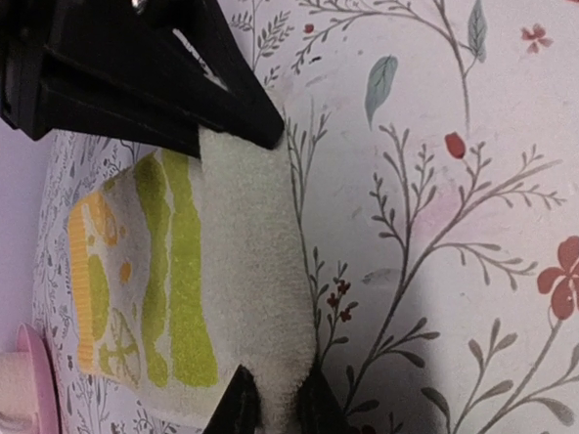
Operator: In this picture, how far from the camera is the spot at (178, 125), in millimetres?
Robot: around 103 millimeters
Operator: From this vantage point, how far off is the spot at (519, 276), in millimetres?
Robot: around 69 millimeters
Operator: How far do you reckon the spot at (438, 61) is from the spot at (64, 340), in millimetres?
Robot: around 365 millimeters
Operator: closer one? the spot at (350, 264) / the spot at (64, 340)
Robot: the spot at (350, 264)
